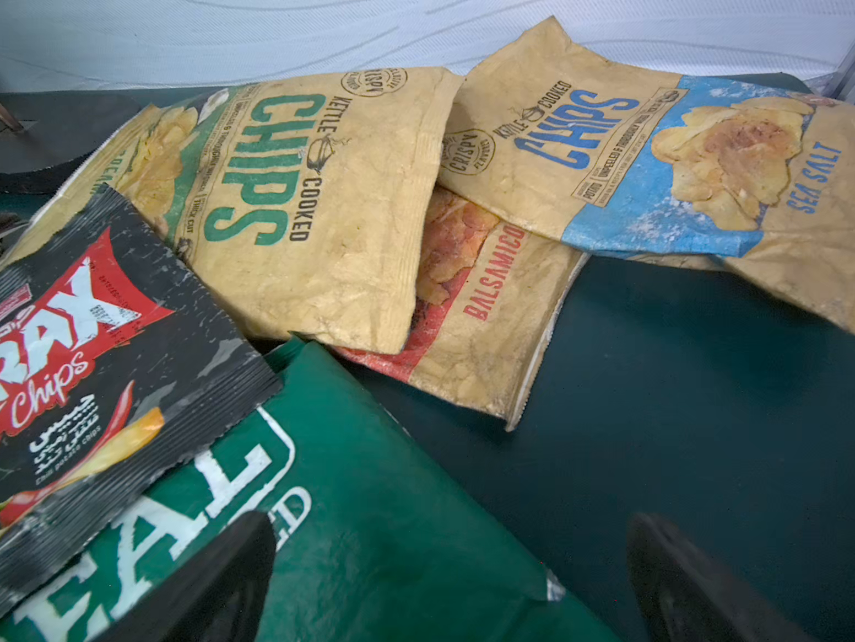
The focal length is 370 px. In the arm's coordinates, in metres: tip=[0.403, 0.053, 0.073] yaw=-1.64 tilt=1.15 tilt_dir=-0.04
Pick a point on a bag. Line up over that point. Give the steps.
Bag: pixel (617, 157)
Going straight down, the gripper lands at: (451, 558)
Offset right in the picture ≈ 0.114 m
Offset up in the picture ≈ 0.221 m
Picture right, in the arm's axes = (cos(yaw), sin(yaw)) = (cos(-1.64), sin(-1.64)) = (-0.069, -0.998)
Picture up, in the arm's axes = (-sin(yaw), cos(yaw)) = (0.998, -0.069)
Move = offset right × picture right + offset up × picture up = 0.114 × (-0.069, -0.998) + 0.221 × (0.998, -0.069) = (0.213, -0.129) m
Goal = tip + move = (0.403, 0.053) + (0.213, -0.129) = (0.616, -0.076) m
Length of the move = √(0.213² + (-0.129)²) = 0.249 m
Already lined up (within 0.02 m)? 0.249 ≥ 0.02, so no
